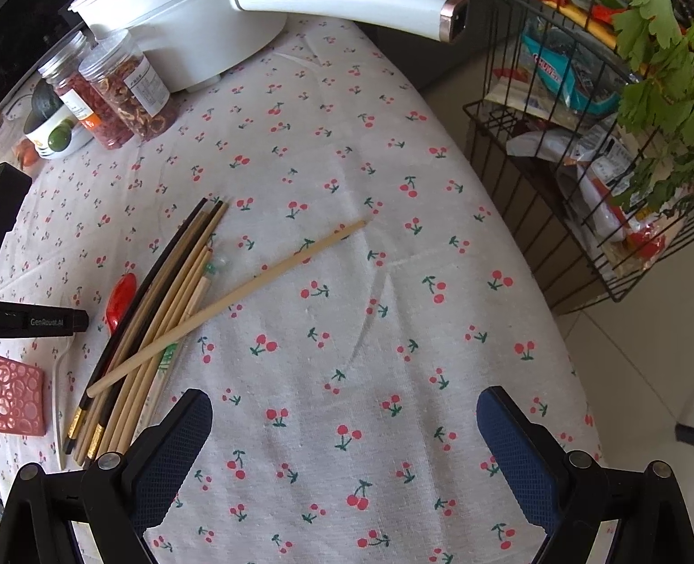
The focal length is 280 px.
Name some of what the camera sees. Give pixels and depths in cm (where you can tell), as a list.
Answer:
- wire rack (567, 138)
- pink perforated holder (14, 402)
- white appliance (200, 31): 23.0 cm
- chopsticks (156, 305): 21.4 cm

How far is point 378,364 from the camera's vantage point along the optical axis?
0.185 meters

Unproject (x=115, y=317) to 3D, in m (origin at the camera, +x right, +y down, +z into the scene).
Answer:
(-0.182, 0.026, 0.213)

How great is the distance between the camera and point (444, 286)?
7.65 inches

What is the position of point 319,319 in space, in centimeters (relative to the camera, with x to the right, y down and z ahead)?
(-1.7, 2.3, 19.9)

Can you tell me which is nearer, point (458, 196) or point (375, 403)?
point (375, 403)

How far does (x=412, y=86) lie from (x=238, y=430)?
321 millimetres

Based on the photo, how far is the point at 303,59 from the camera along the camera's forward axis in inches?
11.69

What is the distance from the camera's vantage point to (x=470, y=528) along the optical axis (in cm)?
13.7

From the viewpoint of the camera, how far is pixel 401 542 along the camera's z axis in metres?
0.140

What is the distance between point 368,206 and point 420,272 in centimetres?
5.9

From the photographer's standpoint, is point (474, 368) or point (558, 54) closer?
point (474, 368)

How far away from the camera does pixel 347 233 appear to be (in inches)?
8.48

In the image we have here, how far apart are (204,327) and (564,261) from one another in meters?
0.392

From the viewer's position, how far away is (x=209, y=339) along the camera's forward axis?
0.668 ft

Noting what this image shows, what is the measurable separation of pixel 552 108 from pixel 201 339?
362mm

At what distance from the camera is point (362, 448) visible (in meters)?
0.168

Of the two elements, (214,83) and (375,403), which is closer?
(375,403)
